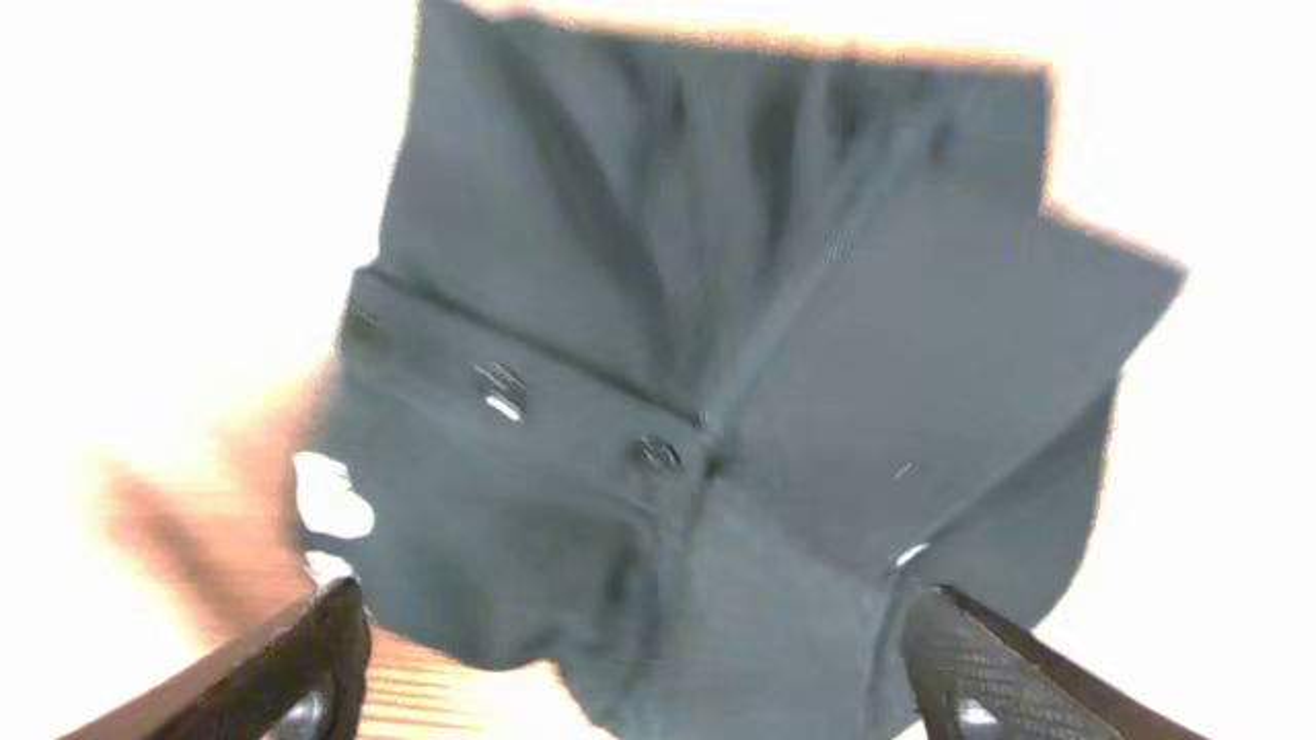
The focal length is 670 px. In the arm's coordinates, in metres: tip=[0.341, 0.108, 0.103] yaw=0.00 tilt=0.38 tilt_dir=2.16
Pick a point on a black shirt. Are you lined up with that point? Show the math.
Black shirt: pixel (700, 352)
Going straight down, the gripper lands at: (731, 443)
Error right in the picture ≈ -0.010 m
Error up in the picture ≈ 0.027 m
Picture right, in the arm's axes = (cos(yaw), sin(yaw)) = (cos(0.00), sin(0.00)) = (1.000, 0.000)
Picture up, in the arm's axes = (-sin(yaw), cos(yaw)) = (0.000, 1.000)
Move = error right × picture right + error up × picture up = -0.010 × (1.000, 0.000) + 0.027 × (0.000, 1.000) = (-0.010, 0.027) m
Goal = tip + move = (0.341, 0.108) + (-0.010, 0.027) = (0.331, 0.135) m
Distance to move = √((-0.010)² + 0.027²) = 0.029 m
Lined up (within 0.02 m)? 0.029 ≥ 0.02, so no
